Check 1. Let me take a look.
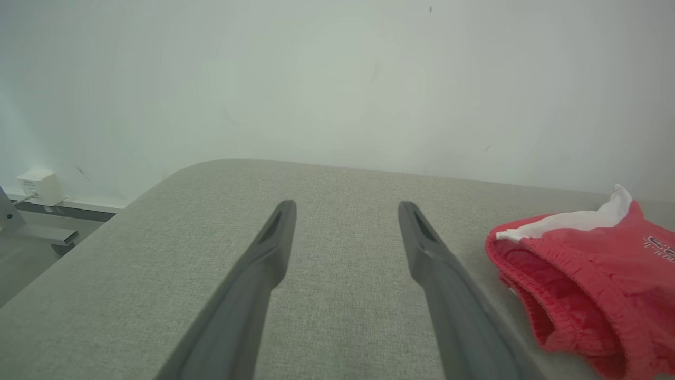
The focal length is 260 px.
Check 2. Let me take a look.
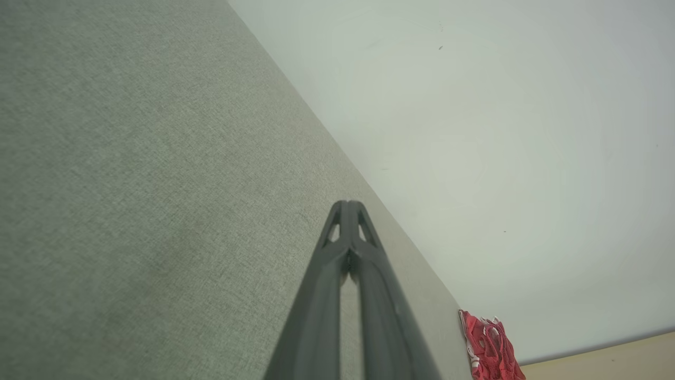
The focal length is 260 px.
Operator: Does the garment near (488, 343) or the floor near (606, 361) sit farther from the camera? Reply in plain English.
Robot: Ranking the garment near (488, 343) and the floor near (606, 361) by depth, the farther comes out as the floor.
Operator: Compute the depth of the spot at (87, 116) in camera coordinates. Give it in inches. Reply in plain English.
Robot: Along the camera's viewing axis, the spot at (87, 116) is 5.4 inches out.
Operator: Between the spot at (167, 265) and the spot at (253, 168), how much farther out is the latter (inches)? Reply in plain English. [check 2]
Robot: The spot at (253, 168) is farther from the camera than the spot at (167, 265) by 3.3 inches.
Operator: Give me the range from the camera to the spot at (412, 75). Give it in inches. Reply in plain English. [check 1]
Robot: The distance between the lens and the spot at (412, 75) is 19.3 inches.
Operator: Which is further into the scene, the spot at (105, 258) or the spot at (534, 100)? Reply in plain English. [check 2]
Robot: Comparing the spot at (534, 100) and the spot at (105, 258), the more distant object is the spot at (534, 100).
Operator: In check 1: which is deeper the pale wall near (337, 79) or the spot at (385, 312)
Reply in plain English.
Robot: Between the pale wall near (337, 79) and the spot at (385, 312), the one lying at greater depth is the pale wall near (337, 79).
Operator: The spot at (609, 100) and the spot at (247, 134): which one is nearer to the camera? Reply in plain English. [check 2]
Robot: Of the spot at (247, 134) and the spot at (609, 100), the one nearer the lens is the spot at (247, 134).
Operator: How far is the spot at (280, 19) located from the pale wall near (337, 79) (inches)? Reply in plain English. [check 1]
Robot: As the crow flies, the spot at (280, 19) to the pale wall near (337, 79) is 5.9 inches.
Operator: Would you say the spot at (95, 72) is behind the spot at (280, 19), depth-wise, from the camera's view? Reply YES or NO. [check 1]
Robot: YES.
